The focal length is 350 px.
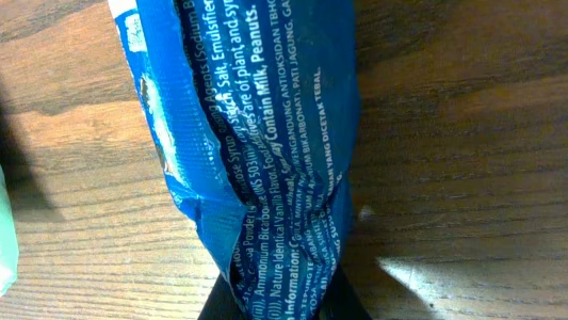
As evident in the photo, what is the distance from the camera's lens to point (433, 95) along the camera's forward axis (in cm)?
7.7

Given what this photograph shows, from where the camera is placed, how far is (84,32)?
0.328ft

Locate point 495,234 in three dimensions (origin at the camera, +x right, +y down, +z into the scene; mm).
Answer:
(50, 17, 83)

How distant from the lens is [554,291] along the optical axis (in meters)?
0.083

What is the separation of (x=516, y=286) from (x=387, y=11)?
0.236ft

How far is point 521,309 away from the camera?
87 millimetres

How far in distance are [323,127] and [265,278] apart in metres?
0.031

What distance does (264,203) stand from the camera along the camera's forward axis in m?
0.065

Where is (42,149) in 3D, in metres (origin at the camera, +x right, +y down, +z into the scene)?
(-0.089, -0.004, 0.123)

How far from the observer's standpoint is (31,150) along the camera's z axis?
12.6cm

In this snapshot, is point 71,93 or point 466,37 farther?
point 71,93

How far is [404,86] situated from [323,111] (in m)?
0.027

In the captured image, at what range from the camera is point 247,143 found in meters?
0.061

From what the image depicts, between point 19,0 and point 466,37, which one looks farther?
point 19,0

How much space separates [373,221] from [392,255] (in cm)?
1.1

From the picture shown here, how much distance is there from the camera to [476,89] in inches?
2.90

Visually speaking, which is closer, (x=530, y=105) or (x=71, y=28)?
(x=530, y=105)

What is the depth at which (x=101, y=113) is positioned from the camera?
109 mm

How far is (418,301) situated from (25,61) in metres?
0.143

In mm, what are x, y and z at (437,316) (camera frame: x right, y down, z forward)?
(42, 42, 95)

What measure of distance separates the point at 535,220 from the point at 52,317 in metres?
0.196
